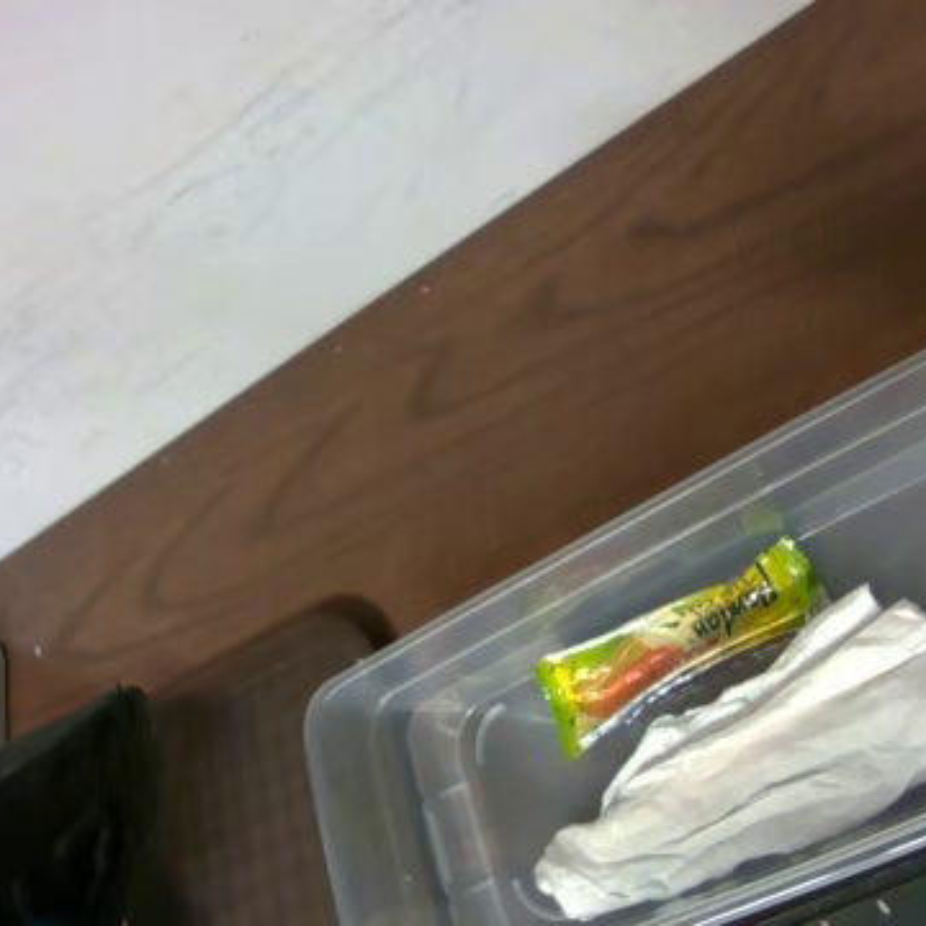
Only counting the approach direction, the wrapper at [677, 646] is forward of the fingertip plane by 8.7 inches.
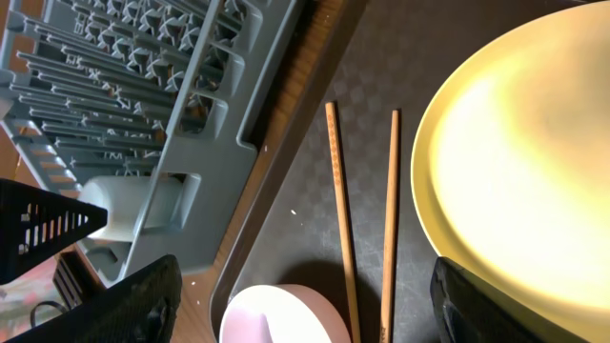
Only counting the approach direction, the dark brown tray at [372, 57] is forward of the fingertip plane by 8.0 inches.
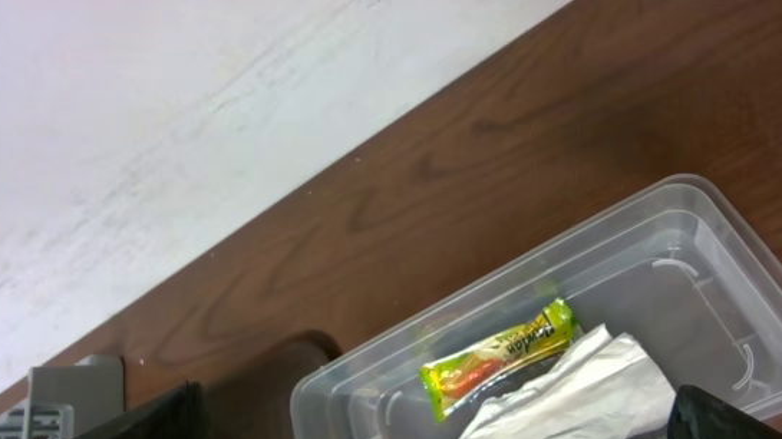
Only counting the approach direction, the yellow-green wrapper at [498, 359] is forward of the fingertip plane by 8.7 inches.
